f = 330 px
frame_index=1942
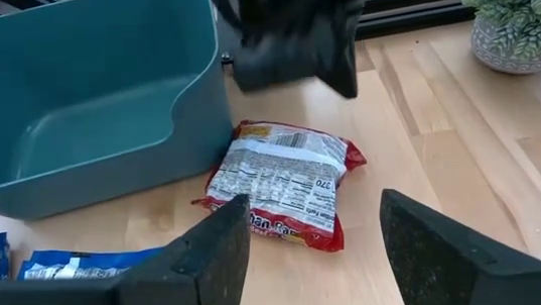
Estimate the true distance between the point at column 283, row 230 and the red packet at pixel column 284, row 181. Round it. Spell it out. four centimetres
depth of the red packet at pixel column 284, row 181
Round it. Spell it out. twenty-eight centimetres
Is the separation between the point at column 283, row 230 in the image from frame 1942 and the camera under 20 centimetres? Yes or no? no
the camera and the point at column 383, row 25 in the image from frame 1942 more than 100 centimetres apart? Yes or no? no
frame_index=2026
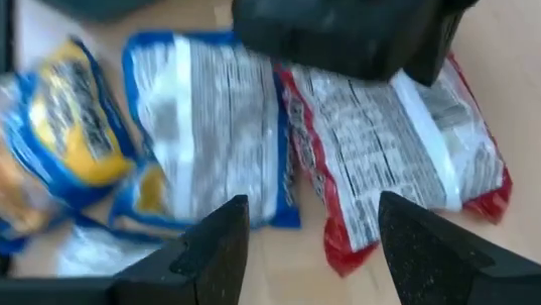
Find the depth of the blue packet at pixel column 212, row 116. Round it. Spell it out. nineteen centimetres
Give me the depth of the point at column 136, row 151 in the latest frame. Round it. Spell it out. twenty-four centimetres
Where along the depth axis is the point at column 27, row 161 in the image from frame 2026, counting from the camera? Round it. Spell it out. twenty-two centimetres
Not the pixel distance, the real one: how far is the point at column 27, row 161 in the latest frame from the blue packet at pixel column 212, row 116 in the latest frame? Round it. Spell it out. thirteen centimetres
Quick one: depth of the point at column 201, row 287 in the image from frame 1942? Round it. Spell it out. six centimetres
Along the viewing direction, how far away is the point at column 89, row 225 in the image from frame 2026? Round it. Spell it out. twenty-one centimetres
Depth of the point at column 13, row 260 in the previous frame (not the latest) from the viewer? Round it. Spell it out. thirty-one centimetres
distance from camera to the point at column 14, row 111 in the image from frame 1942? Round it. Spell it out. thirty-eight centimetres
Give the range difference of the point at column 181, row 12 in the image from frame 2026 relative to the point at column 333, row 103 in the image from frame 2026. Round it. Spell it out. eight centimetres
